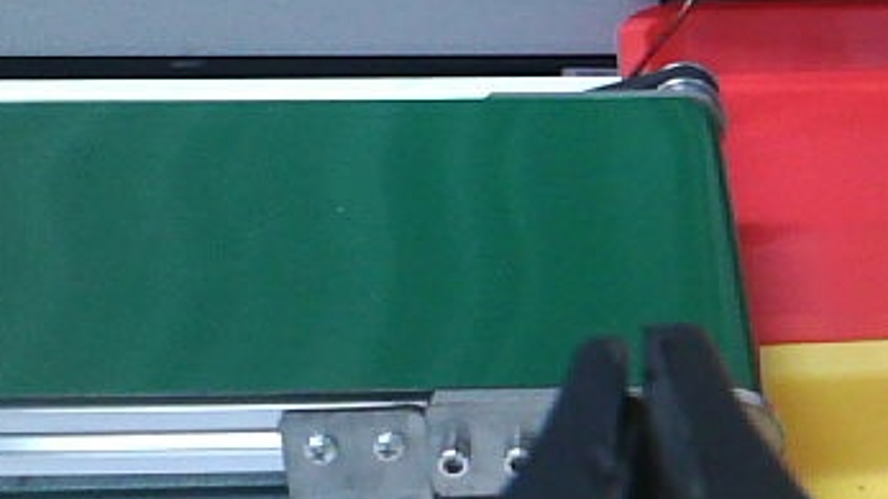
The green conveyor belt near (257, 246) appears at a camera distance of 0.34 m.
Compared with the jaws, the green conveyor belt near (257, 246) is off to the left.
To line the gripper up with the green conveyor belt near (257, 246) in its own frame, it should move 0.11 m to the left and 0.09 m down.
